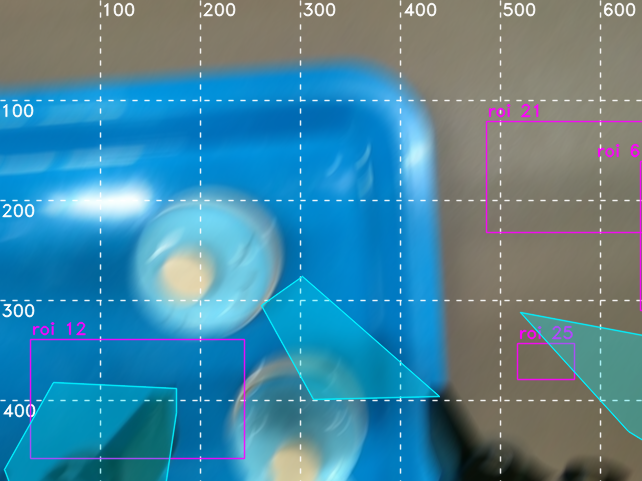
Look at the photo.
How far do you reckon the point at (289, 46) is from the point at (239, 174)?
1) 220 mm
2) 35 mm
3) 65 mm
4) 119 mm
3)
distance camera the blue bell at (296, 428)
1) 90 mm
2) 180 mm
2)
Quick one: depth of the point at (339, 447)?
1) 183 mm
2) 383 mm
1)
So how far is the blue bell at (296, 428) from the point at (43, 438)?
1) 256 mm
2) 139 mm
2)
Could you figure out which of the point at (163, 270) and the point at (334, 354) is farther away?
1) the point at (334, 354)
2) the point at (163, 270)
1)
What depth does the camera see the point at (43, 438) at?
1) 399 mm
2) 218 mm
2)
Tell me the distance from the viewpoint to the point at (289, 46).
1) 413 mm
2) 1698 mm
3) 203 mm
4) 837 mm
3)
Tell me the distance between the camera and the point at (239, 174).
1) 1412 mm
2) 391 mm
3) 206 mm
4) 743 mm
3)
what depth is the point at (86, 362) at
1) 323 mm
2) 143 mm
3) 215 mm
3)
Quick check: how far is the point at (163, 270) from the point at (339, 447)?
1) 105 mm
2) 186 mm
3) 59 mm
1)
